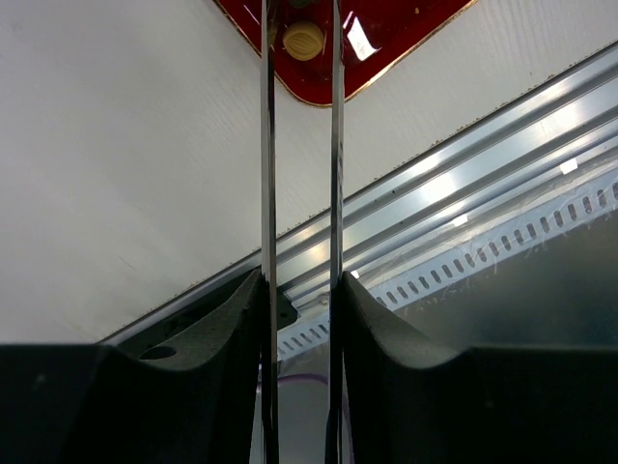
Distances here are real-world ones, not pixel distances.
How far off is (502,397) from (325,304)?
33.2 centimetres

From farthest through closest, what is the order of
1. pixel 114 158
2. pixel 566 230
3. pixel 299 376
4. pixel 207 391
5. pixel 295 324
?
pixel 299 376 > pixel 295 324 > pixel 566 230 > pixel 114 158 > pixel 207 391

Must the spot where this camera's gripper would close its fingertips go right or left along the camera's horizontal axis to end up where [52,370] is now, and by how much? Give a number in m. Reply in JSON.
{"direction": "left", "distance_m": 0.019}

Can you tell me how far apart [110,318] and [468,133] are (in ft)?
1.20

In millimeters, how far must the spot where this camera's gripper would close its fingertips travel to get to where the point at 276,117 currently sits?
153

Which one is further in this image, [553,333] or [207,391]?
[553,333]

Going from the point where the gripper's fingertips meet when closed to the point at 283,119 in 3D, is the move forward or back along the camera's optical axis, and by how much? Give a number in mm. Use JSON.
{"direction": "forward", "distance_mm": 116}

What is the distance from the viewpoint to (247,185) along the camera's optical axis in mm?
294

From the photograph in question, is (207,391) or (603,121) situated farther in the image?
(603,121)

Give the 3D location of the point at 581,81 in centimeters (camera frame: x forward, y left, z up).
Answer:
(25.0, -18.2, 10.2)

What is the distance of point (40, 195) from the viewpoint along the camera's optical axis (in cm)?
29.9

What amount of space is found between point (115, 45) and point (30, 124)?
0.296 feet

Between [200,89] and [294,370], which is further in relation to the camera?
[294,370]

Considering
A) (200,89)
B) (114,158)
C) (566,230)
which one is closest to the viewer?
(200,89)

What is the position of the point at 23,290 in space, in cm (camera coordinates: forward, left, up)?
(35.7, 27.2, -5.3)

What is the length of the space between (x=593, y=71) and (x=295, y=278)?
0.27 metres

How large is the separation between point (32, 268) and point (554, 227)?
0.46 metres

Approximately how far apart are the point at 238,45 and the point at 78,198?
0.18 meters

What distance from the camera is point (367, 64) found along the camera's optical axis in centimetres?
23.8

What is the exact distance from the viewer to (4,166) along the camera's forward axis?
284mm

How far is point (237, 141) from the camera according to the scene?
0.27 meters

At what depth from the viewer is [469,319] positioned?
37.5 centimetres

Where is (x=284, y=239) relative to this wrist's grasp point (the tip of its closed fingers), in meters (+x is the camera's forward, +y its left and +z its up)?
(0.174, 0.018, 0.014)

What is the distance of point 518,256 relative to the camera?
0.33 m

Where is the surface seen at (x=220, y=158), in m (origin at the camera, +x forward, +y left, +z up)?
(0.281, 0.066, 0.056)

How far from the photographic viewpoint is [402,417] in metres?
0.06

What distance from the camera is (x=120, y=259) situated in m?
0.34
